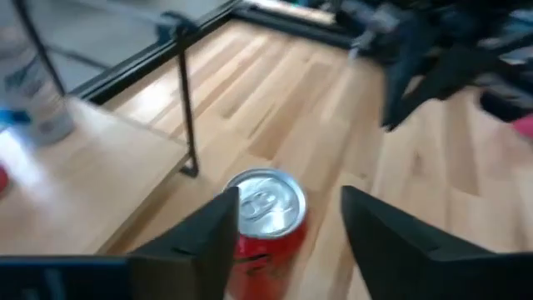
> Measured horizontally, which is nearer the right border of the photo: the red cola can at 272,207 or the white can at 34,112? Format: JSON
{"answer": "the red cola can"}
> If you subtract the horizontal image position of the white can at 34,112 from that of the red cola can at 272,207, measured from the left edge, is the result positive? Format: JSON
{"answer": "yes"}
> To make the white can at 34,112 as far from the camera as the red cola can at 272,207, which way would the white can at 34,112 need to move, toward the camera or away from the camera? Format: JSON
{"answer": "toward the camera"}
